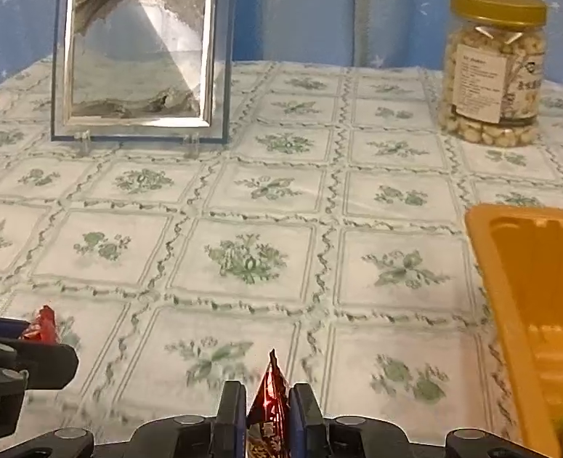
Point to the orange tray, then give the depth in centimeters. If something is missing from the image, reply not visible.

(508,287), 21.8cm

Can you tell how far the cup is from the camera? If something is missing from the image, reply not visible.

not visible

